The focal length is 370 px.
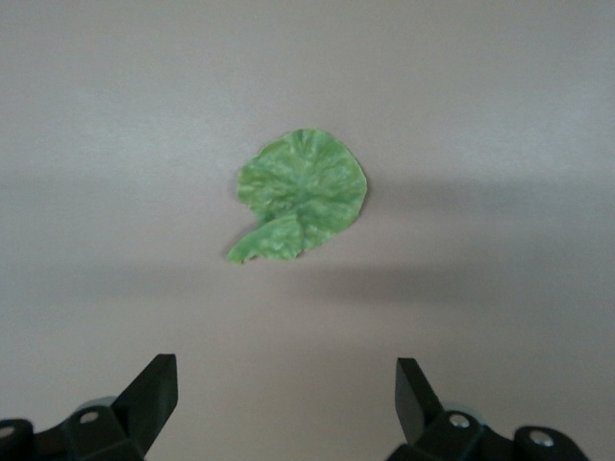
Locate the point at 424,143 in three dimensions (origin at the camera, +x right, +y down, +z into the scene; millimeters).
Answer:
(104, -84, 341)

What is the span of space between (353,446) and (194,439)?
17.0 cm

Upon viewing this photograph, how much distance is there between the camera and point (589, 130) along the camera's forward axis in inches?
13.26

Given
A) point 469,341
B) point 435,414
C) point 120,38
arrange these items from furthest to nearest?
1. point 469,341
2. point 120,38
3. point 435,414

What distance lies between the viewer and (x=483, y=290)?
0.364 m

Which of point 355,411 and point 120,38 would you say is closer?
point 120,38

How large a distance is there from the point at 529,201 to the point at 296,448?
1.134 ft

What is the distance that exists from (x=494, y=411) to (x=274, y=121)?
0.369 metres

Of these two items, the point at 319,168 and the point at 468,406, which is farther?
the point at 468,406

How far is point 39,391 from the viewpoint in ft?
1.276

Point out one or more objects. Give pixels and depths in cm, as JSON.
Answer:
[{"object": "lettuce", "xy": [303, 197], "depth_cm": 34.9}]

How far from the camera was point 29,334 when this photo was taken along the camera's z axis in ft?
1.241

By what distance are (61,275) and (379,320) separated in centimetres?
31.8

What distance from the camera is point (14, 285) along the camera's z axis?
0.369 metres

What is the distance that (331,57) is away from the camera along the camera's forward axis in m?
0.329

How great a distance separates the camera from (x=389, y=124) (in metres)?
0.339

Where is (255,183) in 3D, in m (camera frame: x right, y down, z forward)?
(-0.052, -0.047, 0.347)

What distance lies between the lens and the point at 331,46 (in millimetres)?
327
